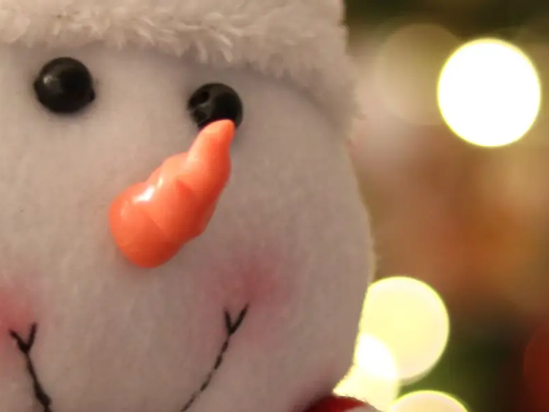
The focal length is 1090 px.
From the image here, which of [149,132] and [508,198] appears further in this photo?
[508,198]

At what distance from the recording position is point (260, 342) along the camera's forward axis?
240mm

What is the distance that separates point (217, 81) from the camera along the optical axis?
24 centimetres

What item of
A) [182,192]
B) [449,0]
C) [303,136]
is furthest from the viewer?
[449,0]

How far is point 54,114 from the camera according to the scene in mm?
226

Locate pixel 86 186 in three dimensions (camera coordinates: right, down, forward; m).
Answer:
(-0.04, 0.00, 0.22)

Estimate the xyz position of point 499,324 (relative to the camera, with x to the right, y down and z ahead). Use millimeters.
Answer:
(147, 77, 698)

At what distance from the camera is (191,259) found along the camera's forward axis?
23cm

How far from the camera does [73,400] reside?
0.23 meters

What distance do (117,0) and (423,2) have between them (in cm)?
49

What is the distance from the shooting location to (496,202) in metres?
0.70

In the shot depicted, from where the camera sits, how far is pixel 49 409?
227 millimetres

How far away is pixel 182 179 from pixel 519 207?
0.52 metres

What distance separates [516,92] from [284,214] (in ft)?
1.56

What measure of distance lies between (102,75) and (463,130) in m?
0.49

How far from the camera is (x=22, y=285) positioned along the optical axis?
0.22 meters

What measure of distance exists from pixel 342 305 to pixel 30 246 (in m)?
0.08

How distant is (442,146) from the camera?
704 mm

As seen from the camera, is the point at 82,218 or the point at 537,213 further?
the point at 537,213

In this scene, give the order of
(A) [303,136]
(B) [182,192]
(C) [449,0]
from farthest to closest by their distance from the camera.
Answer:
(C) [449,0]
(A) [303,136]
(B) [182,192]

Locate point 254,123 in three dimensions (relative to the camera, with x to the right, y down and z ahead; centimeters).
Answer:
(0, -2, 24)
